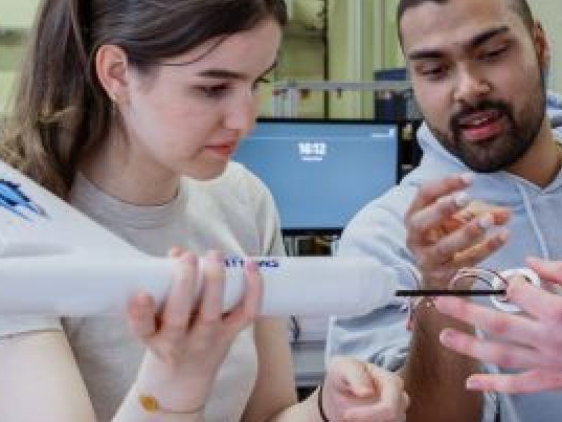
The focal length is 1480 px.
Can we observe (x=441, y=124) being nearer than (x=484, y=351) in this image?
No

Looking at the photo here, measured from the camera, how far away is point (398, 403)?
4.41 ft

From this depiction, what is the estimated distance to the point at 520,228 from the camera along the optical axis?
182 cm

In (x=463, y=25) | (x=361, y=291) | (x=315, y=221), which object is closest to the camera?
(x=361, y=291)

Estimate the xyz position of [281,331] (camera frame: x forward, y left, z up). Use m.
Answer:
(1.56, 0.00, -0.13)

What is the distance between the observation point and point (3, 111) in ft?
4.91

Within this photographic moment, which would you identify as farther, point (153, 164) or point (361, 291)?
point (153, 164)

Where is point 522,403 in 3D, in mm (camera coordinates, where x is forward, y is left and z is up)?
(1696, -279, -223)

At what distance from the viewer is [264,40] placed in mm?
1362

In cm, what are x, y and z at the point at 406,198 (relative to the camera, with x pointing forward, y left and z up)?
(178, -15, 2)

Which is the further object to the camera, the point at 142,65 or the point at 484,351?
the point at 142,65

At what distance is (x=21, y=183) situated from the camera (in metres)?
1.26

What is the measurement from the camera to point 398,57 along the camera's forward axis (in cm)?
1204

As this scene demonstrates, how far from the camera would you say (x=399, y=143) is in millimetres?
3953

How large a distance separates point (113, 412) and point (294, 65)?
12.3 metres

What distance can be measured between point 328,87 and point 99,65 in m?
3.19

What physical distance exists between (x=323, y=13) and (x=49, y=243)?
42.0 feet

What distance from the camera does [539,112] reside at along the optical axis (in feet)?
6.08

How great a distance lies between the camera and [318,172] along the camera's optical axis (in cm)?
386

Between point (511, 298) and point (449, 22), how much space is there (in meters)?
0.69

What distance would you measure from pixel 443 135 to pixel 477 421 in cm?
38

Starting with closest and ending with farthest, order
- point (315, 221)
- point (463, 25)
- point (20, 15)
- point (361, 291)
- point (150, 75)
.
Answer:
1. point (361, 291)
2. point (150, 75)
3. point (463, 25)
4. point (315, 221)
5. point (20, 15)

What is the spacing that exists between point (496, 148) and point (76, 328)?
26.2 inches
